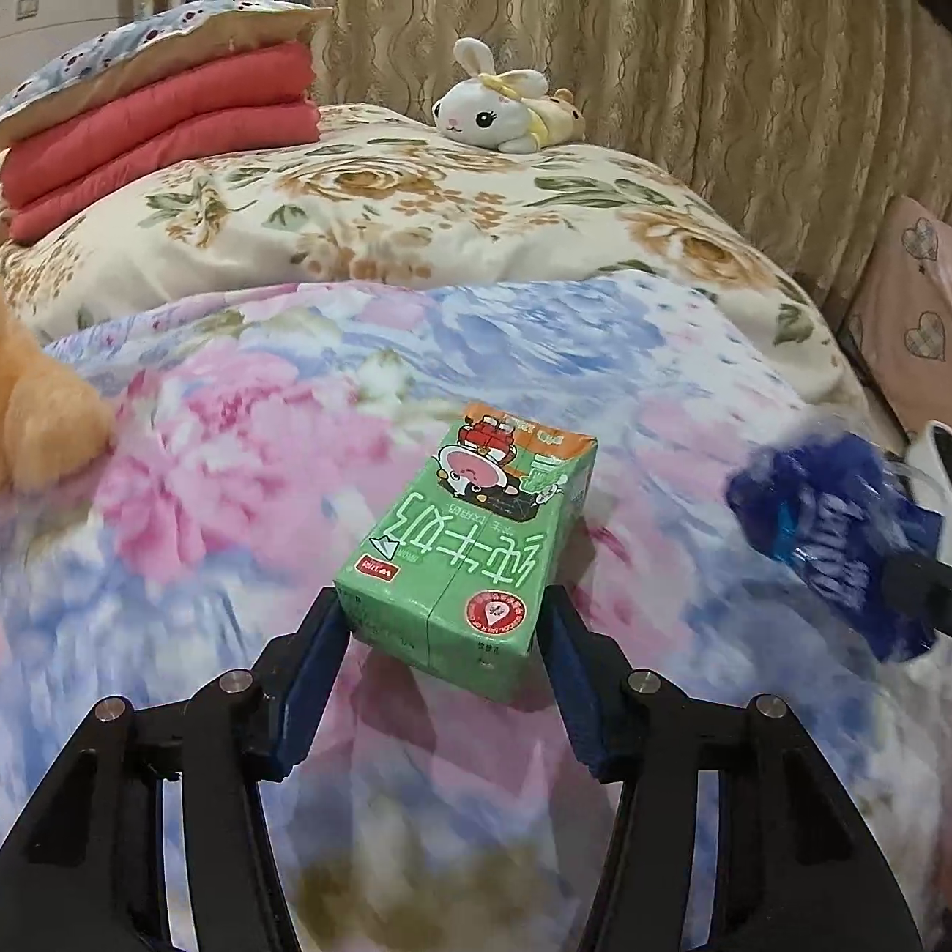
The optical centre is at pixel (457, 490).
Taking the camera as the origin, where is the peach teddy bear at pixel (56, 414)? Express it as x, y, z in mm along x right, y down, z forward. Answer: -168, -29, 144
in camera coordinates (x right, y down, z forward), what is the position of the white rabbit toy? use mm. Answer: 99, -537, 488
